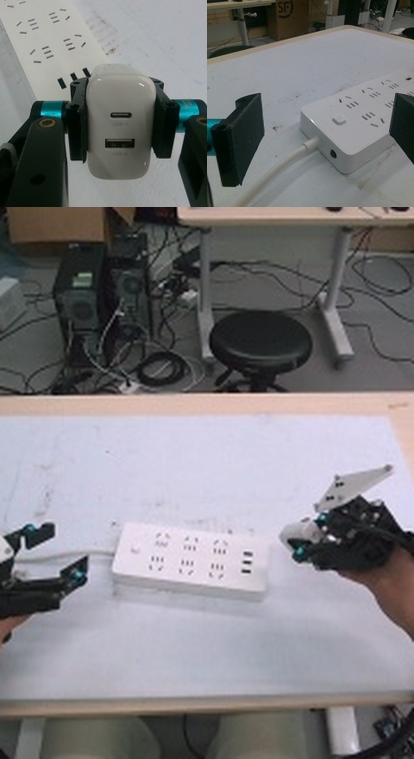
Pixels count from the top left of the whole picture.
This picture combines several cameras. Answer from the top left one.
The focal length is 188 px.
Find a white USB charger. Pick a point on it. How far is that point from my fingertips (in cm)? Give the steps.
Where the fingertips would meet: pixel (114, 114), depth ≈ 11.2 cm
White USB charger: pixel (118, 125), depth ≈ 9.6 cm
Ahead = object depth − fingertip depth = 9.6 − 11.2 = -1.6 cm
Right of the fingertips ≈ 0.1 cm
Down from the fingertips ≈ 0.5 cm
Distance = √(ahead² + right² + down²) = √((-1.6)² + 0.1² + 0.5²) = 1.7 cm
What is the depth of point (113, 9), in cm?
27.2
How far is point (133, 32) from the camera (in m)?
0.261
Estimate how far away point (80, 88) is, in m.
0.105
